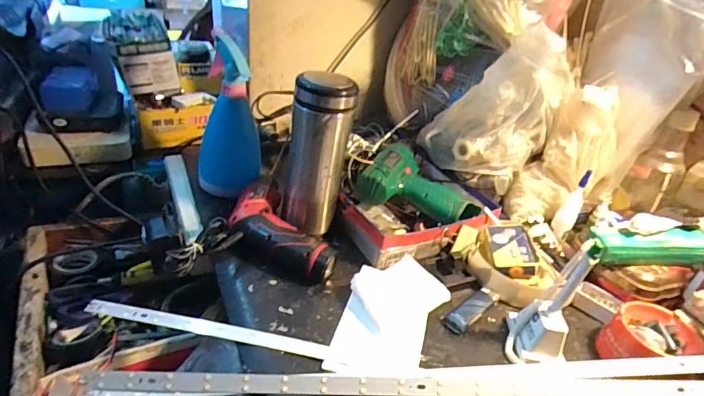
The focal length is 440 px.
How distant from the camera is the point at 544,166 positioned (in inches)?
23.79

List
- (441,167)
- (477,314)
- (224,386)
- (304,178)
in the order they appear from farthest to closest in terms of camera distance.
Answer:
(441,167), (304,178), (477,314), (224,386)

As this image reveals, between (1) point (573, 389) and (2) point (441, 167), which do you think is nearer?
(1) point (573, 389)

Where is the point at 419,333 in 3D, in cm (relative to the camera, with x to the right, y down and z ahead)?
(6.9, 13.9, 45.4)

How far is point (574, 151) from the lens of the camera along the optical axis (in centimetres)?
57.7

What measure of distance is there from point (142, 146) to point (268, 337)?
0.433 meters

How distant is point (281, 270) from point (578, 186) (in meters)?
0.391

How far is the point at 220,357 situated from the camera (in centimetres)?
49.8

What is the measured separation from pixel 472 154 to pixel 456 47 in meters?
0.187

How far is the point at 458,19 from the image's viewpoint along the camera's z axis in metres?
0.653

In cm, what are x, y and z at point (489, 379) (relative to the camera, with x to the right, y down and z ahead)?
(12.1, 16.0, 39.2)

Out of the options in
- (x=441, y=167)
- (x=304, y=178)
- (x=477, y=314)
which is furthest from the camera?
(x=441, y=167)

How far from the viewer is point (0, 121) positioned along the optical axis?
567mm

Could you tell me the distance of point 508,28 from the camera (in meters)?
0.619

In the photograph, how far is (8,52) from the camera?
567 mm

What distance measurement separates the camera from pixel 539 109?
0.574 m

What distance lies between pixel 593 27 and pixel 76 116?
77.6 centimetres

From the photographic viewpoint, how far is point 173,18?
235.7 centimetres

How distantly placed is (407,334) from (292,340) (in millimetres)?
117

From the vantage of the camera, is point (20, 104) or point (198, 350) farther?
point (20, 104)

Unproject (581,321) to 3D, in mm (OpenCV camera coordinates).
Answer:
(265, 143, 511)

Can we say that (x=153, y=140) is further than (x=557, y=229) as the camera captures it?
Yes

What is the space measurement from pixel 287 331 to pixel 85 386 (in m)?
0.178
